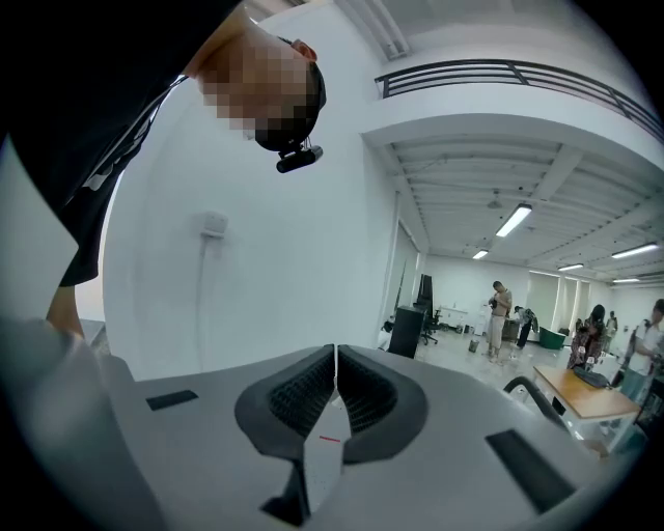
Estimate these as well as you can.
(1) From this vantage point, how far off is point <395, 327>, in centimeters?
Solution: 216.9
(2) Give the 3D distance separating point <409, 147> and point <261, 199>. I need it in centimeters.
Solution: 172.8
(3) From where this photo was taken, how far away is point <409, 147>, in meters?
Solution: 1.390
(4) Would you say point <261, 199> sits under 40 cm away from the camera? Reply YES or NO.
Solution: NO.
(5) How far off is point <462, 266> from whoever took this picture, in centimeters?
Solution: 436.9
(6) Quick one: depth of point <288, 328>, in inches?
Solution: 33.6
